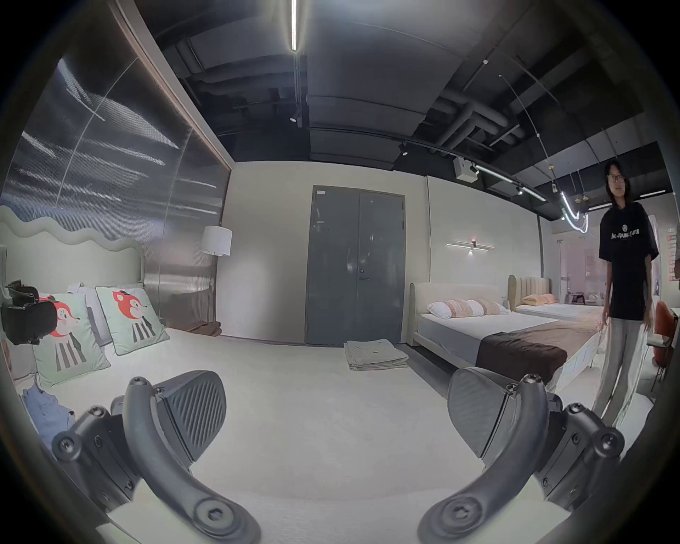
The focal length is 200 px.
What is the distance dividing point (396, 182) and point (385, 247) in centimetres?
112.1

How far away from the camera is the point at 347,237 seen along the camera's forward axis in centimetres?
286.2

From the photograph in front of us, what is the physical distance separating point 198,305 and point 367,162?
3.138 metres

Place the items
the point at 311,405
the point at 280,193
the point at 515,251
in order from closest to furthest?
the point at 311,405 → the point at 280,193 → the point at 515,251

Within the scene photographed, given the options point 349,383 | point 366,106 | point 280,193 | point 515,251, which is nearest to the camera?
point 349,383

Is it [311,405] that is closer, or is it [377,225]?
[311,405]

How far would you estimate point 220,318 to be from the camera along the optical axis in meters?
2.589

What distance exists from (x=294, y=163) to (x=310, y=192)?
58.6 cm

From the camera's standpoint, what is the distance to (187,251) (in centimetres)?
186.6

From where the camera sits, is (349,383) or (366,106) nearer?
(349,383)

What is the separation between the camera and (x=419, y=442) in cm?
39.1

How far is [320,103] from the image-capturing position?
65.04 inches

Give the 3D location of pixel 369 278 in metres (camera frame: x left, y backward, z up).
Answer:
(-0.429, -2.880, -0.074)

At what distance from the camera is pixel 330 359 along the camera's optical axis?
39.98 inches

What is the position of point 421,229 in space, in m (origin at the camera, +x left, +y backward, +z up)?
(-1.290, -2.988, 0.696)

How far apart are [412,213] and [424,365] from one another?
2.232 metres

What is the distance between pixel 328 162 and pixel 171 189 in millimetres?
2262

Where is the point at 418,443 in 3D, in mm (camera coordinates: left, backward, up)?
(-214, -390, -464)

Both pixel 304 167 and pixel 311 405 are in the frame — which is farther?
pixel 304 167

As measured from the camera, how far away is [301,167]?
2.816 metres

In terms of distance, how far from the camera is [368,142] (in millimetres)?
2356

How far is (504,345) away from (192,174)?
346.7 cm

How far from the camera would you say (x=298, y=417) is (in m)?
0.509
